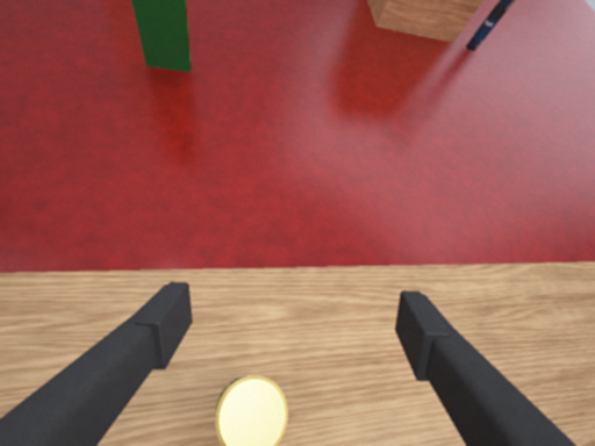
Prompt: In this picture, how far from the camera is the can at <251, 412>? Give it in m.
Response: Roughly 0.308 m.

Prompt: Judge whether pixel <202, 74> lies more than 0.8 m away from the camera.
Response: Yes.

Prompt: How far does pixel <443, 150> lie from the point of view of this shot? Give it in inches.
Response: Roughly 74.1 in.

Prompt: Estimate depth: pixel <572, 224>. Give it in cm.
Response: Roughly 185.4 cm.

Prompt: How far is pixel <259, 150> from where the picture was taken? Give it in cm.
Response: Roughly 154.0 cm.

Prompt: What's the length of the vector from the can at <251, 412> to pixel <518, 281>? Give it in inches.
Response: Roughly 23.0 in.

